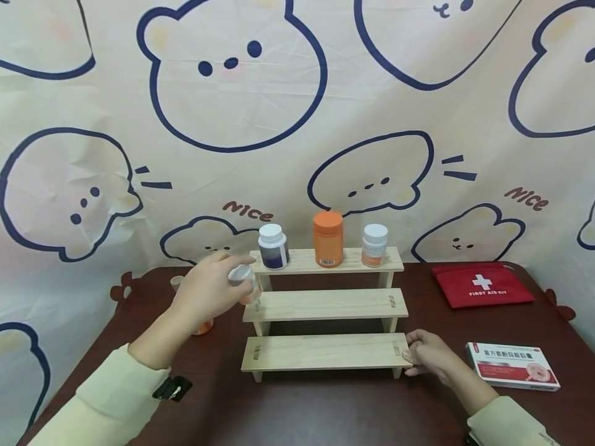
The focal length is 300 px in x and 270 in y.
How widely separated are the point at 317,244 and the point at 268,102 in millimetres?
277

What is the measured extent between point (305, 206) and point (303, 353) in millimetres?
314

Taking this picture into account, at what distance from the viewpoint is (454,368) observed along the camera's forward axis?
0.417 meters

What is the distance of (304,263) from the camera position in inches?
22.26

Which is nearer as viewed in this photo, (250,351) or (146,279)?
(250,351)

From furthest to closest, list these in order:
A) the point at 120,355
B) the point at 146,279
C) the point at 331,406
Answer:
1. the point at 146,279
2. the point at 331,406
3. the point at 120,355

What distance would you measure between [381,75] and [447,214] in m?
0.370

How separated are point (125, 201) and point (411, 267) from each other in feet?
2.344

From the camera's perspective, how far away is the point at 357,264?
0.546m

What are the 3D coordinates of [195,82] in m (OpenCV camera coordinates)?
(-0.157, -0.242, 0.478)

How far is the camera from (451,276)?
2.239 feet

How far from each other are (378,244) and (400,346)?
21.0 centimetres

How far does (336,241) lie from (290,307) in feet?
0.511

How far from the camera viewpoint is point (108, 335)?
0.674m

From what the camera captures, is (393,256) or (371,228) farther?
(393,256)

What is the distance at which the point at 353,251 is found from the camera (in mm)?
588

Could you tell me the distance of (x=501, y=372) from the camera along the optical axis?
0.485 m

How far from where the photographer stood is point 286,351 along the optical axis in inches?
20.68

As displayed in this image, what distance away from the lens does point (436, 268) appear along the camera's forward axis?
0.716 metres

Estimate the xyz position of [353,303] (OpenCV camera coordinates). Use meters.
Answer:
(0.103, 0.164, 0.531)

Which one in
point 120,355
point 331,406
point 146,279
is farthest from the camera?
point 146,279

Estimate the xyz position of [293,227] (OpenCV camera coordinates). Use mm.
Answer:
(-7, 12, 677)
